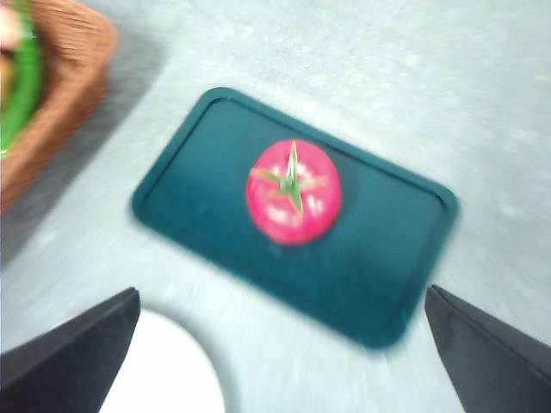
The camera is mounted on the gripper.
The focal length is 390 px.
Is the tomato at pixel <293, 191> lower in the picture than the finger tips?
No.
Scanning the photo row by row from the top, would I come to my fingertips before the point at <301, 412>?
Yes.
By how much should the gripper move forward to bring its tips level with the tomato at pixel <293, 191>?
160 millimeters in the pointing direction.
